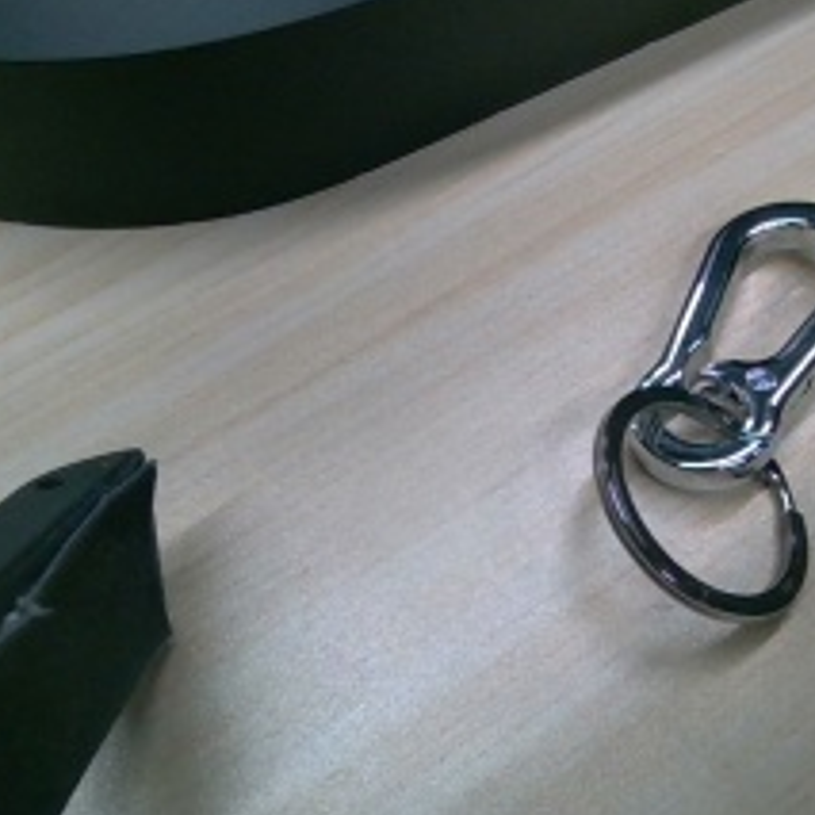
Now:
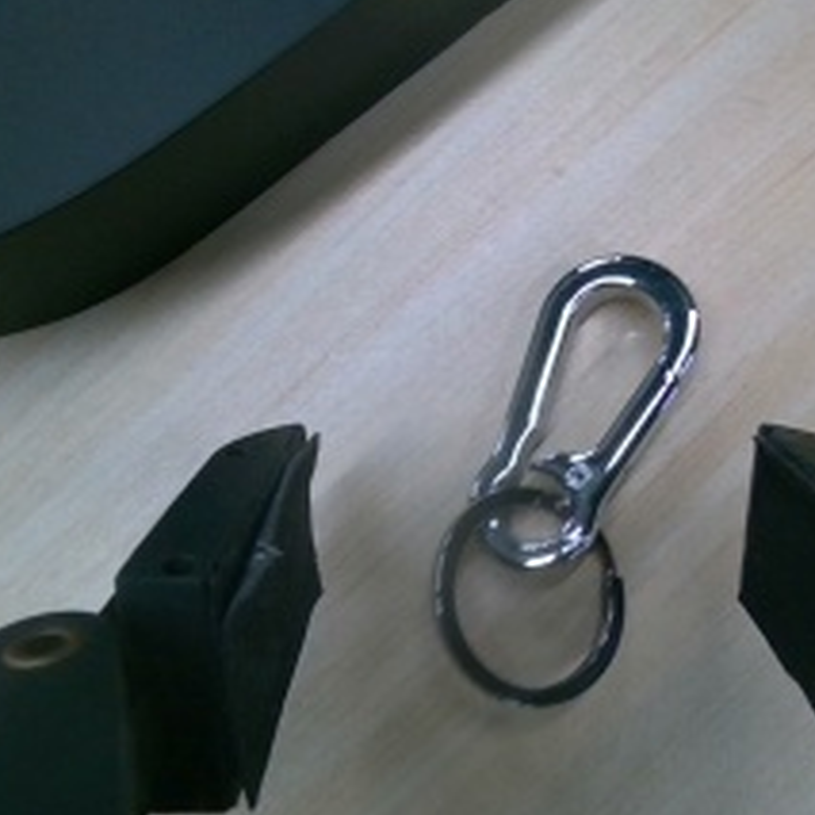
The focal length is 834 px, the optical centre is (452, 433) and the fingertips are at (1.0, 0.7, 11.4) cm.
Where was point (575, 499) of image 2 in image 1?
[754, 400]
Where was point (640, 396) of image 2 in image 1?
out of view
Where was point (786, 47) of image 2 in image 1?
out of view
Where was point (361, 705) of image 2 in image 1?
[483, 625]
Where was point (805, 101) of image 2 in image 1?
out of view
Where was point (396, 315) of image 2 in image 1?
[553, 250]
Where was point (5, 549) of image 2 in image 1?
[101, 414]
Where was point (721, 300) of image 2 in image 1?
out of view
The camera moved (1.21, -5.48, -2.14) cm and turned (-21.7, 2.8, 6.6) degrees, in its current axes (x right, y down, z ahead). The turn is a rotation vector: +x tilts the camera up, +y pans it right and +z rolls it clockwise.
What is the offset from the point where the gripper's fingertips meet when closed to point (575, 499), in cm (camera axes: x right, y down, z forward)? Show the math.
Match in image 1: (754, 400)
Lens distortion: small
Without the rotation = (754, 400) rotated by (21.7, -2.8, -6.6) degrees = (711, 30)
Shift in y = 30 - 499 = -469 px
Pixels from centre = 30 - 433 = -403 px
Depth = (focal length × move down - pixels from centre × move ahead) / shift = (834 × (-5.48) - (-403) × (-2.14)) / (-469) = (-4570.32 - 862.42) / (-469) = -5432.74 / (-469) = 11.6 cm
Right of the camera = (x - centre x) × depth / focal length = (575 - 452) × 11.6 / 834 = 1.7 cm
Down from the camera = (y - centre y) × depth / focal length = (499 - 433) × 11.6 / 834 = 0.9 cm
Offset = (right, down, depth) - fingertips = (1.7, 0.9, 11.6) - (1.0, 0.7, 11.4) = (0.7, 0.2, 0.2) cm
Between the fingers? yes
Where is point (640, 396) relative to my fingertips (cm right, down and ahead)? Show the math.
Match in image 1: out of view, so can't triangulate
Depth by eye ≈ 12.4 cm
Right of the camera = (x - centre x) × depth / focal length = (640 - 452) × 12.4 / 834 = 2.8 cm
Down from the camera = (y - centre y) × depth / focal length = (396 - 433) × 12.4 / 834 = -0.6 cm
Offset = (right, down, depth) - fingertips = (2.8, -0.6, 12.4) - (1.0, 0.7, 11.4) = (1.8, -1.3, 1.0) cm
Between the fingers? maybe
